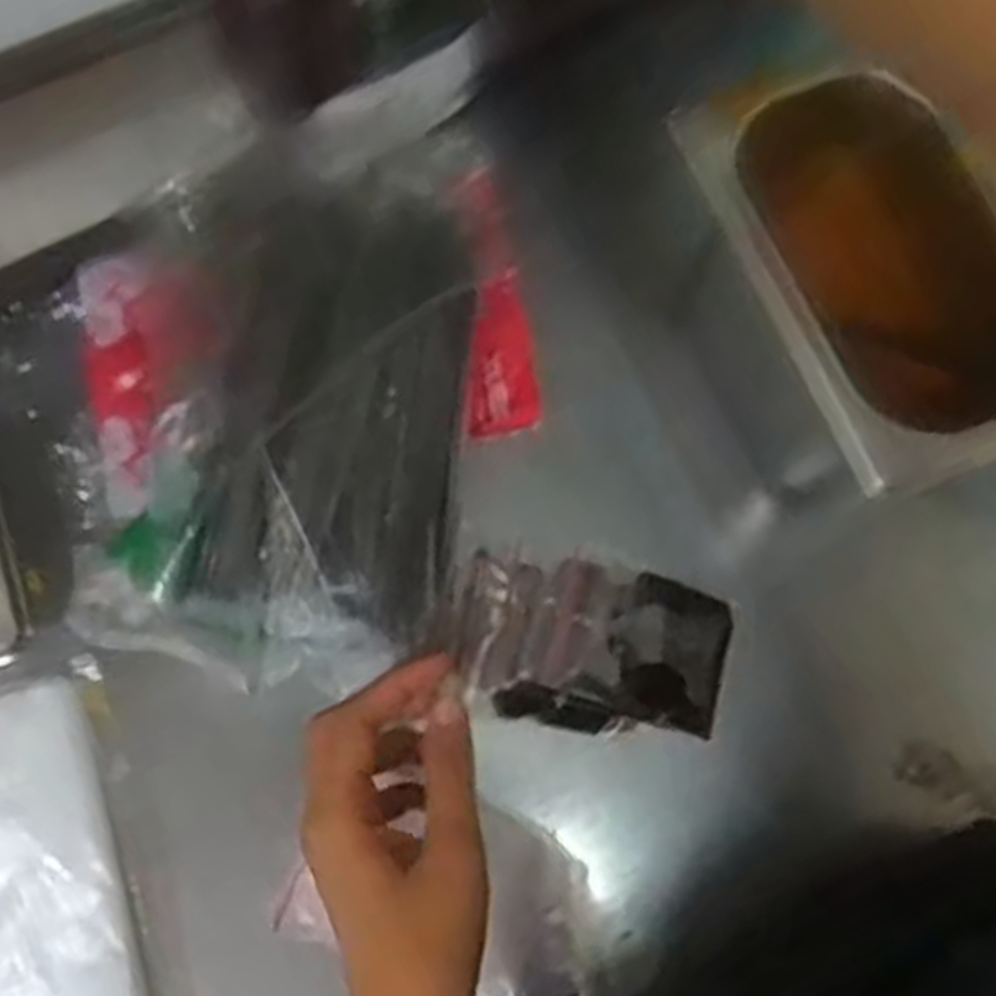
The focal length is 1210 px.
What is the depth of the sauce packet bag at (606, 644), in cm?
55.7
